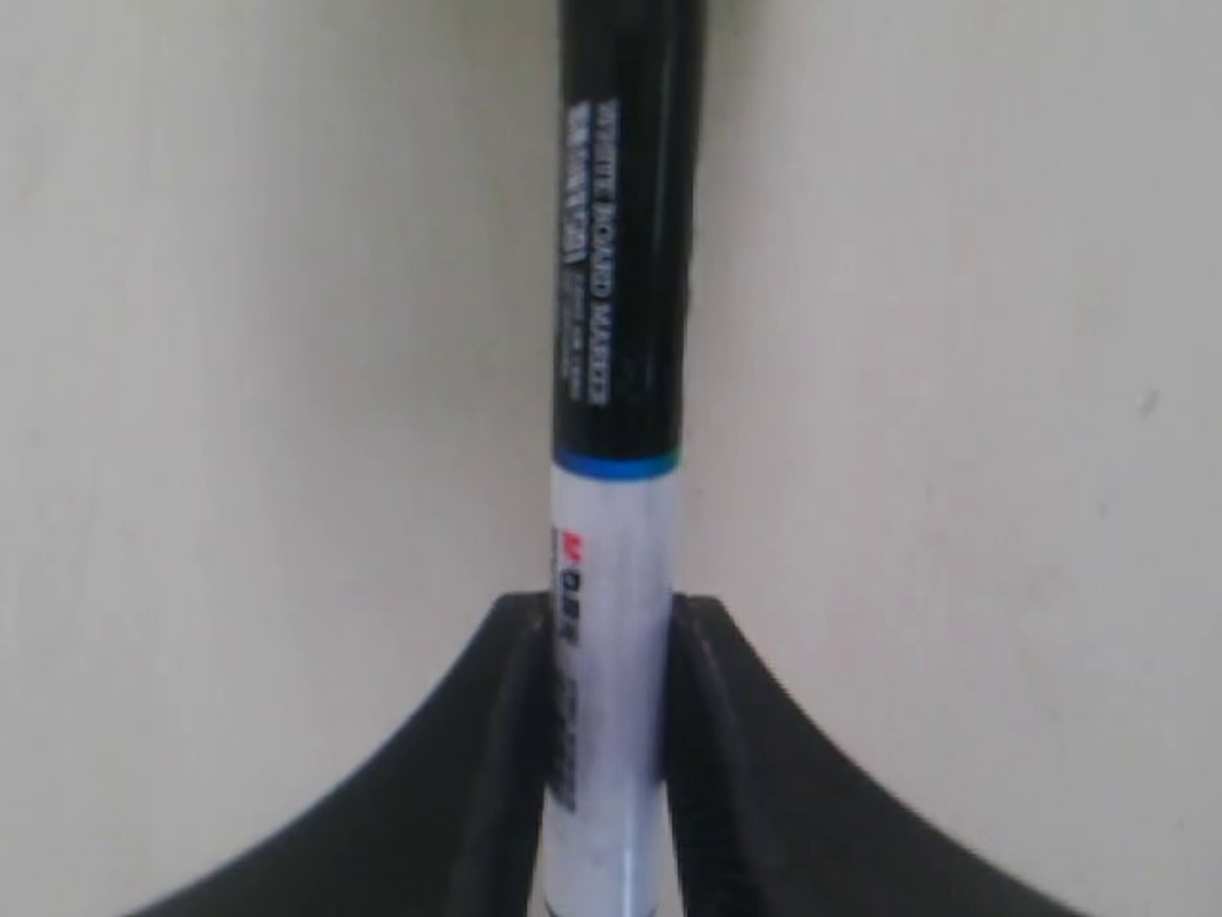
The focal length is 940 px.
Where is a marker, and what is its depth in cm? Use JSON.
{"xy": [631, 52], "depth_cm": 8.7}
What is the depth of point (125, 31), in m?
0.139
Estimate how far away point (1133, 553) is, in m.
0.153
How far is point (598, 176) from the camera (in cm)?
9.1
